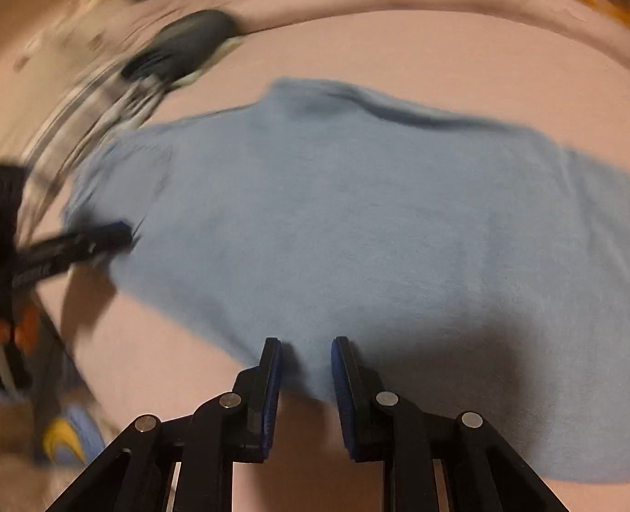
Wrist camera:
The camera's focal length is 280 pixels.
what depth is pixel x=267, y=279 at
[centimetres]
13.6
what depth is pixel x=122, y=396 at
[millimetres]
129
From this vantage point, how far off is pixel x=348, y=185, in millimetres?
149
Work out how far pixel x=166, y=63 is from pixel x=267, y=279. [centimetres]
47.6
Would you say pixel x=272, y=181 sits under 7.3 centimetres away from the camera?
no
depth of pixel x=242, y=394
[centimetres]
7.7
